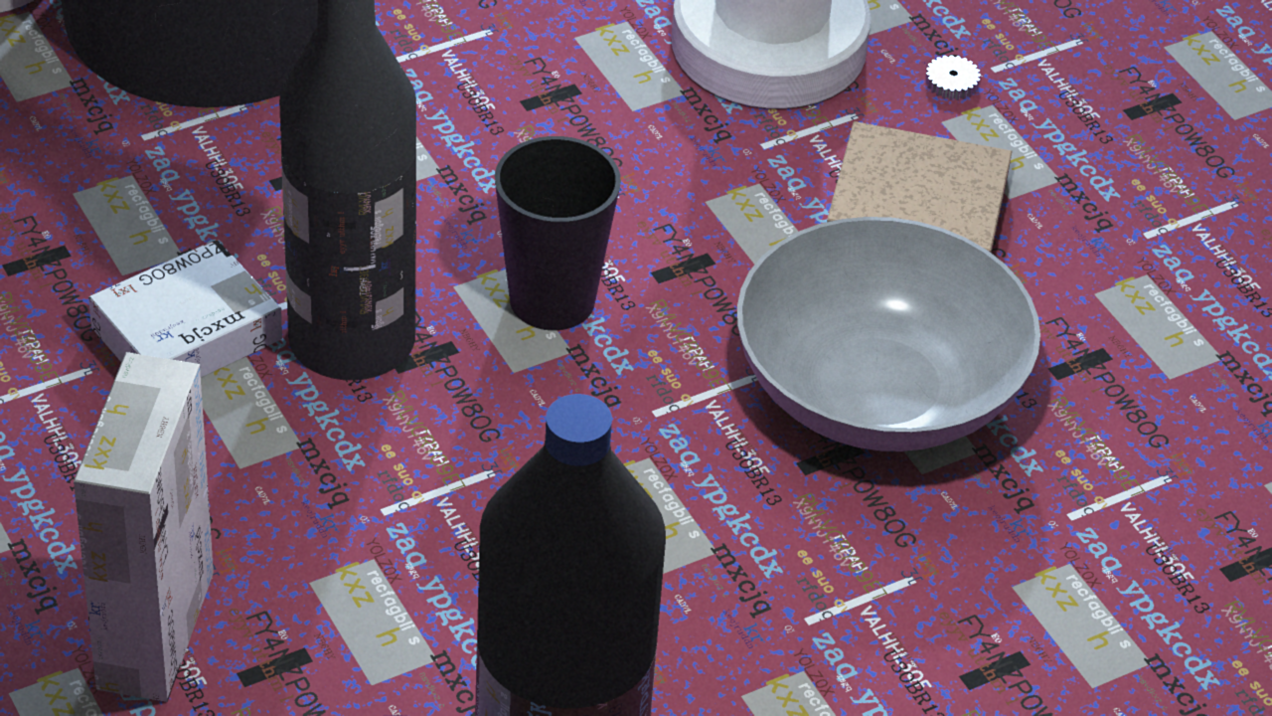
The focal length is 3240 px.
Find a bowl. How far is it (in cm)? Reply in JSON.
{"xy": [887, 332], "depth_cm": 195.2}
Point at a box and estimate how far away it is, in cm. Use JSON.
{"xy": [189, 311], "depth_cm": 190.3}
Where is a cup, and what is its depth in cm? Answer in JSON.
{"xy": [556, 227], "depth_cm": 187.0}
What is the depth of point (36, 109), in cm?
206.1
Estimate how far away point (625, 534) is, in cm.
149.4
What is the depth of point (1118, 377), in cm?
194.2
